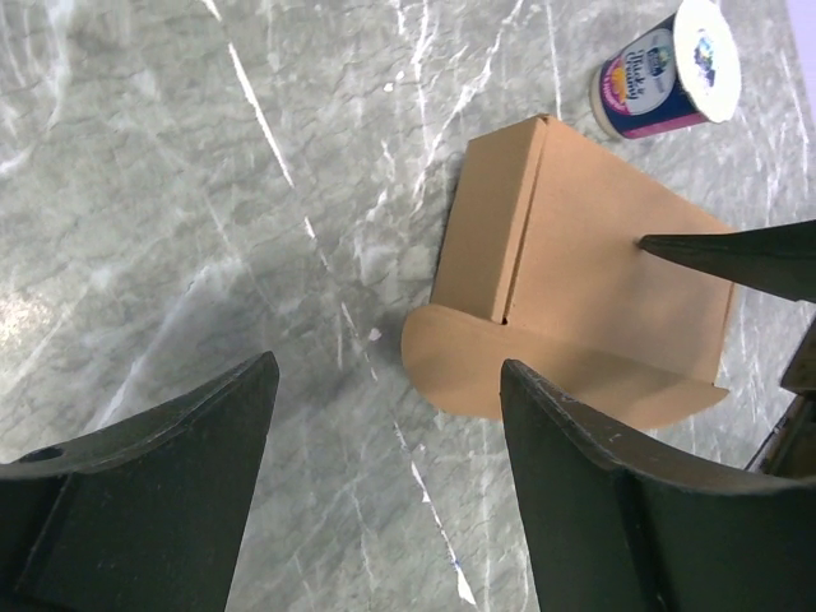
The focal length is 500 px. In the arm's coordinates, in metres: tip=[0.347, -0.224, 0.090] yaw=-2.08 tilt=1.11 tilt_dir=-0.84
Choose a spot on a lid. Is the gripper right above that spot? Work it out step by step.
Lid: at (706, 54)
Spot straight below the gripper: (297, 369)
Error right in the picture ~ 0.212 m
Error up in the picture ~ 0.182 m
Picture right, in the arm's axes = (cos(yaw), sin(yaw)) = (cos(-2.08), sin(-2.08)) = (-0.487, -0.873)
Picture up, in the arm's axes = (-sin(yaw), cos(yaw)) = (0.873, -0.487)
Move = error right * picture right + error up * picture up = 0.212 * (-0.487, -0.873) + 0.182 * (0.873, -0.487) = (0.056, -0.274) m
New position = tip + move = (0.347, -0.224) + (0.056, -0.274) = (0.403, -0.498) m
Distance to move = sqrt(0.056**2 + (-0.274)**2) = 0.280 m
Lined up (within 0.02 m)? 0.280 >= 0.02, so no
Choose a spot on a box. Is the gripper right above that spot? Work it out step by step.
Box: at (545, 283)
Spot straight below the gripper: (297, 369)
Error right in the picture ~ 0.087 m
Error up in the picture ~ 0.037 m
Picture right, in the arm's axes = (cos(yaw), sin(yaw)) = (cos(-2.08), sin(-2.08)) = (-0.487, -0.873)
Picture up, in the arm's axes = (-sin(yaw), cos(yaw)) = (0.873, -0.487)
Move = error right * picture right + error up * picture up = 0.087 * (-0.487, -0.873) + 0.037 * (0.873, -0.487) = (-0.010, -0.094) m
New position = tip + move = (0.347, -0.224) + (-0.010, -0.094) = (0.337, -0.318) m
Distance to move = sqrt((-0.010)**2 + (-0.094)**2) = 0.095 m
Lined up (within 0.02 m)? 0.095 >= 0.02, so no
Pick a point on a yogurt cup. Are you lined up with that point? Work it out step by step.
Yogurt cup: at (676, 79)
Spot straight below the gripper: (297, 369)
Error right in the picture ~ 0.189 m
Error up in the picture ~ 0.163 m
Picture right, in the arm's axes = (cos(yaw), sin(yaw)) = (cos(-2.08), sin(-2.08)) = (-0.487, -0.873)
Picture up, in the arm's axes = (-sin(yaw), cos(yaw)) = (0.873, -0.487)
Move = error right * picture right + error up * picture up = 0.189 * (-0.487, -0.873) + 0.163 * (0.873, -0.487) = (0.050, -0.244) m
New position = tip + move = (0.347, -0.224) + (0.050, -0.244) = (0.397, -0.468) m
Distance to move = sqrt(0.050**2 + (-0.244)**2) = 0.249 m
Lined up (within 0.02 m)? 0.249 >= 0.02, so no
